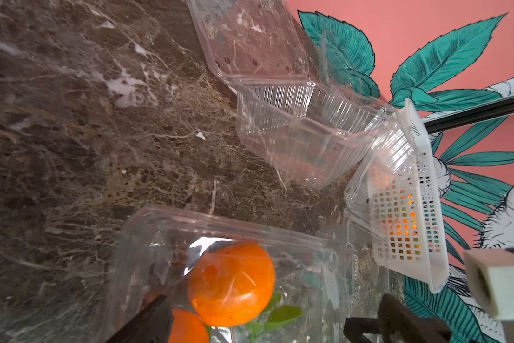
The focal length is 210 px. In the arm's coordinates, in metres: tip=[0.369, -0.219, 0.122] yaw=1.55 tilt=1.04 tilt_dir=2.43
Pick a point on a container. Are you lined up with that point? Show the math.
Container: pixel (168, 241)
Spot straight below the gripper: (171, 280)
Gap right in the picture ≈ -0.006 m
Gap up in the picture ≈ 0.027 m
Picture right, in the arm's axes = (cos(yaw), sin(yaw)) = (cos(1.55), sin(1.55)) = (0.021, 1.000)
Picture up, in the arm's axes = (-sin(yaw), cos(yaw)) = (-1.000, 0.021)
Move = gap right × picture right + gap up × picture up = -0.006 × (0.021, 1.000) + 0.027 × (-1.000, 0.021) = (-0.027, -0.005) m
New position = tip + move = (0.369, -0.219) + (-0.027, -0.005) = (0.342, -0.224) m
Length of the move = √((-0.027)² + (-0.005)²) = 0.027 m
Lined up (within 0.02 m)? 0.027 ≥ 0.02, so no
